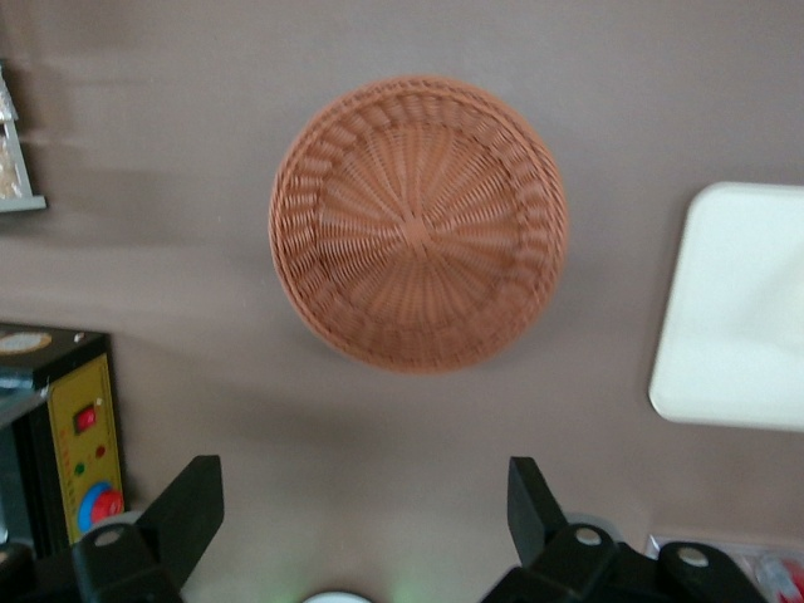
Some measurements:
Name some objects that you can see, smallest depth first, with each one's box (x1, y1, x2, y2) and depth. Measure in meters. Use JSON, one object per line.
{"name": "black and yellow machine", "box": [0, 323, 124, 557], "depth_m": 0.507}
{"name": "round wicker basket", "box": [269, 77, 567, 372], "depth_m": 0.519}
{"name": "white round object", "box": [0, 332, 52, 356], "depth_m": 0.524}
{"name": "white plastic tray", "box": [649, 182, 804, 431], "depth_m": 0.540}

